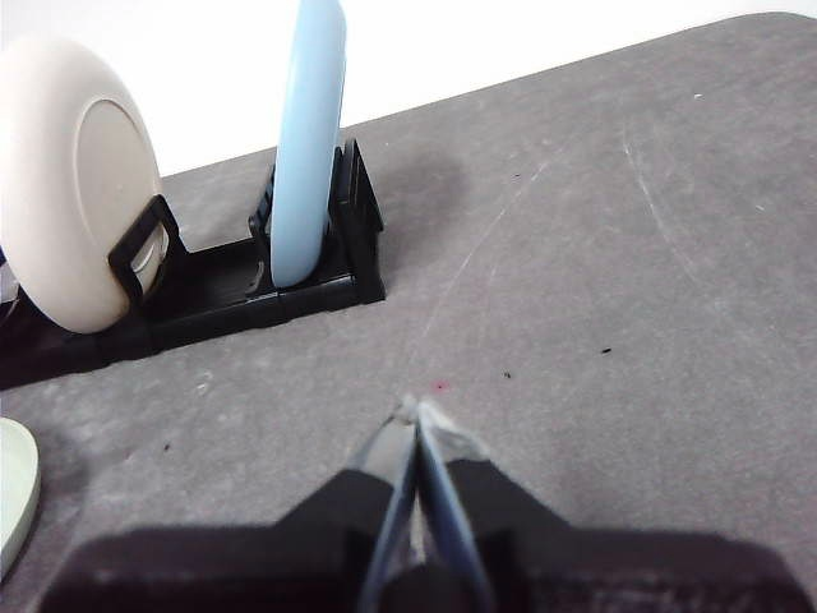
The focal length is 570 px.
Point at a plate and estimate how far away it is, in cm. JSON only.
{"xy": [78, 162], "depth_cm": 34.3}
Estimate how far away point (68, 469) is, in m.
0.330
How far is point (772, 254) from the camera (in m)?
0.329
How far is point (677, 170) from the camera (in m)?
0.435
